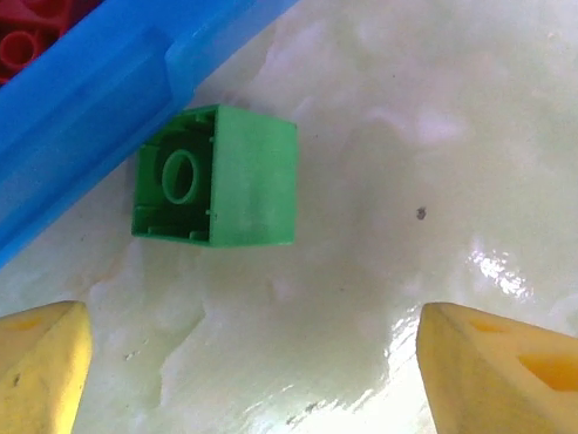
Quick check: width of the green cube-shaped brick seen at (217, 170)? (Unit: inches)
1.7in

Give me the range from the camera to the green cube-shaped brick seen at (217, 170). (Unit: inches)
4.1in

